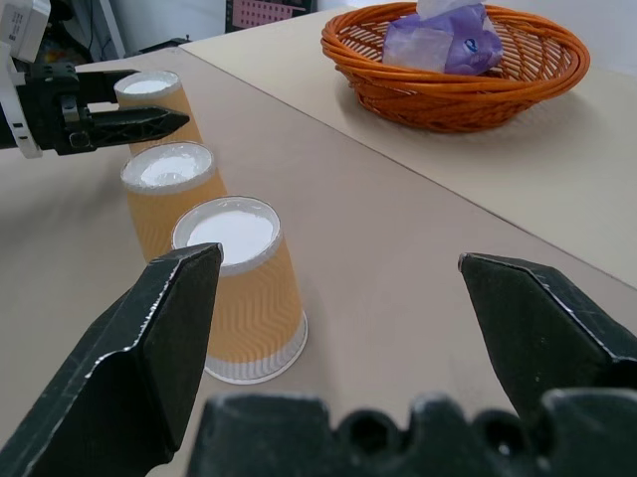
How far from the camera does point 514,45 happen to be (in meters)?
0.49

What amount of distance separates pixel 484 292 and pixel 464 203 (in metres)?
0.26

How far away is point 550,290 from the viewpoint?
71mm

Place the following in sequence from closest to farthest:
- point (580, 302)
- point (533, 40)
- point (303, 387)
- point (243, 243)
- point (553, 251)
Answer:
point (580, 302) → point (243, 243) → point (303, 387) → point (553, 251) → point (533, 40)

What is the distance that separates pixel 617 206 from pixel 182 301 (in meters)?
0.38

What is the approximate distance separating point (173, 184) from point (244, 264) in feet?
0.24

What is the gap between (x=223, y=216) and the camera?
0.20 metres

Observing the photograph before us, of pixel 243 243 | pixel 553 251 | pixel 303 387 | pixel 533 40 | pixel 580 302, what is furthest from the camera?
pixel 533 40

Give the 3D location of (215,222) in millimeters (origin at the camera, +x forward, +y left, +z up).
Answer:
(192, 47, 7)

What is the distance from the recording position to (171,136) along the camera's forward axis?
0.33 metres

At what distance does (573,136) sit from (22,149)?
501mm

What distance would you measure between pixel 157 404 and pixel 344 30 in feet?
1.70

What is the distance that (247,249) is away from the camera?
0.583 ft

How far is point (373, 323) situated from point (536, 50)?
43.2cm

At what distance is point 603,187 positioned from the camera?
0.35 m

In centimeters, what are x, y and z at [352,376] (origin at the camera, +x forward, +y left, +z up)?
(22.0, -2.3, -7.9)

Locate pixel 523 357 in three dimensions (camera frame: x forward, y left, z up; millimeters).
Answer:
(77, -42, -24)

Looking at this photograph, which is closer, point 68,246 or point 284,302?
point 284,302

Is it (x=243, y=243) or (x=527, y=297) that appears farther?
(x=243, y=243)

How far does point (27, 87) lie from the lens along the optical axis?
256 mm

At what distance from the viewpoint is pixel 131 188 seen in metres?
0.22

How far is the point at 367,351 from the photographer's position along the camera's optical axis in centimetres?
23.2

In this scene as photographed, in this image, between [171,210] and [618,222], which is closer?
[171,210]
